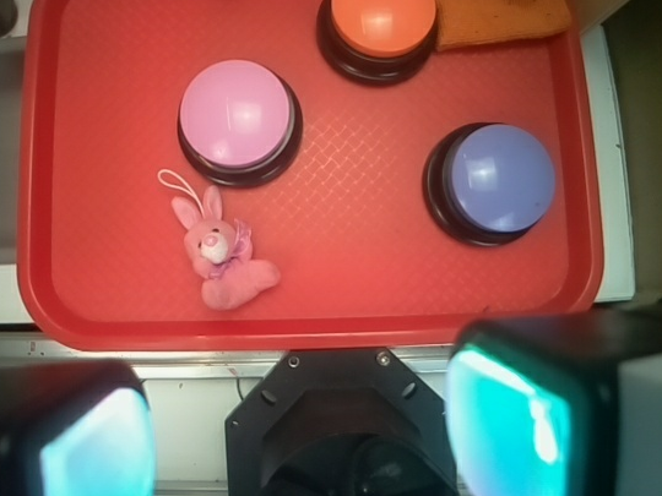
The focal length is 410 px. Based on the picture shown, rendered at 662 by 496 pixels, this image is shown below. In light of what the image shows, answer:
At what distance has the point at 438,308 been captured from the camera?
11.39 inches

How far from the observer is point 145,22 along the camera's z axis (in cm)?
28.0

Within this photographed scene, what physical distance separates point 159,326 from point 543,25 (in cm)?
35.4

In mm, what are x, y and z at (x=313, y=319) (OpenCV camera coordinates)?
(-12, 49, 282)

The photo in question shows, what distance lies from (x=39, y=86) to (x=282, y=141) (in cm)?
18.3

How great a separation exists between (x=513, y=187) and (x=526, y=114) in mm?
78

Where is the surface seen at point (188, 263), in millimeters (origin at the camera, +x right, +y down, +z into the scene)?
(-99, 11, 275)

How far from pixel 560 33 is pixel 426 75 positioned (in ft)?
0.367

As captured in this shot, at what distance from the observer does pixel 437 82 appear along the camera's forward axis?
29.6 centimetres

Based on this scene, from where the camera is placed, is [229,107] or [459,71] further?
[459,71]

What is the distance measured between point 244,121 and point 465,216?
0.503 feet

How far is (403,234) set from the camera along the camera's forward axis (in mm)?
289

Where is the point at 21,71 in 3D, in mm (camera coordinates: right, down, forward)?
(-232, -133, 272)

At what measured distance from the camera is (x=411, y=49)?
265 mm

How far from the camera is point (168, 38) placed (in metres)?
0.281

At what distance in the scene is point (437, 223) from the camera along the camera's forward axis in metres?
0.291

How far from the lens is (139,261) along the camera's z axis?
27.3 centimetres

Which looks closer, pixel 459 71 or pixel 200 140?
pixel 200 140

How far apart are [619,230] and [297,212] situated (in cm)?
24.4

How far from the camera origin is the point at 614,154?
30.7cm
